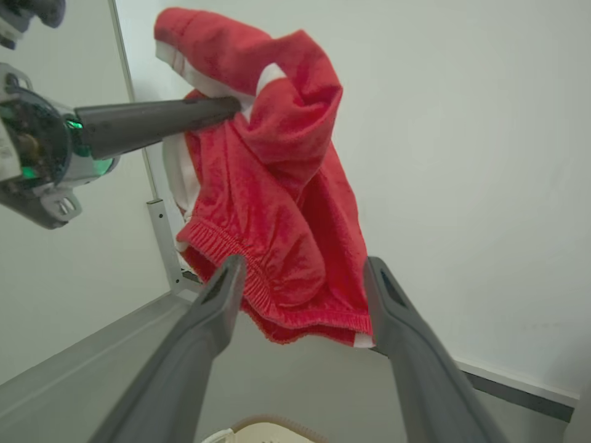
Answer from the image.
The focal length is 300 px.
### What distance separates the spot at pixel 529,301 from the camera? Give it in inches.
20.0

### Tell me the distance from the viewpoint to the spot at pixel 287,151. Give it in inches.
6.0

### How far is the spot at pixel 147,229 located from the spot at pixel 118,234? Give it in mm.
81

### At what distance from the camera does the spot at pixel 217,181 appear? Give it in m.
0.173

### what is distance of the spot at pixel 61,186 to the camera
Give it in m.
0.143

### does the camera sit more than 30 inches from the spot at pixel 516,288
No

